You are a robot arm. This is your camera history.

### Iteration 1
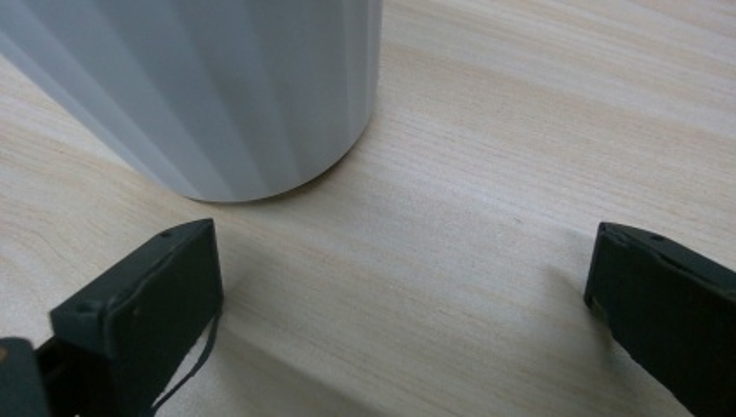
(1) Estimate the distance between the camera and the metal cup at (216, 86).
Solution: Approx. 6.5 centimeters.
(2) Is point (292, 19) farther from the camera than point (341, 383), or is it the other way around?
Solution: Point (341, 383).
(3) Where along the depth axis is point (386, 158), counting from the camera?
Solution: Approx. 11.7 centimeters.
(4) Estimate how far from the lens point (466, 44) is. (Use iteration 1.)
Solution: Approx. 13.8 centimeters.
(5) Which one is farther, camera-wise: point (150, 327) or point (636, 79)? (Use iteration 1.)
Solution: Point (636, 79).

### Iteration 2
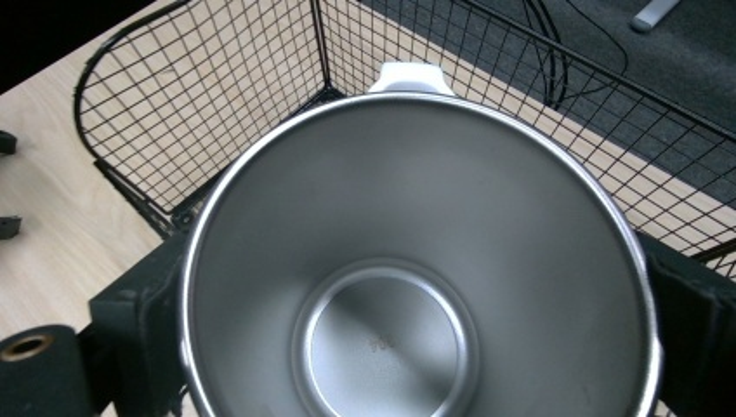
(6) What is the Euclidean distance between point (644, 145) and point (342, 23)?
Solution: Approx. 104.6 centimeters.
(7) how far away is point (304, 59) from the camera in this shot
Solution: Approx. 38.4 centimeters.
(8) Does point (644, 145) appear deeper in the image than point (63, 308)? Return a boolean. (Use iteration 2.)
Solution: True
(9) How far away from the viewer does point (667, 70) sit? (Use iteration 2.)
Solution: Approx. 128.3 centimeters.
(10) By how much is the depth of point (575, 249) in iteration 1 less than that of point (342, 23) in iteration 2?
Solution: 33.9 centimeters.
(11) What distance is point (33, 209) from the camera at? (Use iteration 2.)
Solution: Approx. 34.6 centimeters.
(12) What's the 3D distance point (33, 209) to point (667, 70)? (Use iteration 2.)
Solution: Approx. 169.9 centimeters.
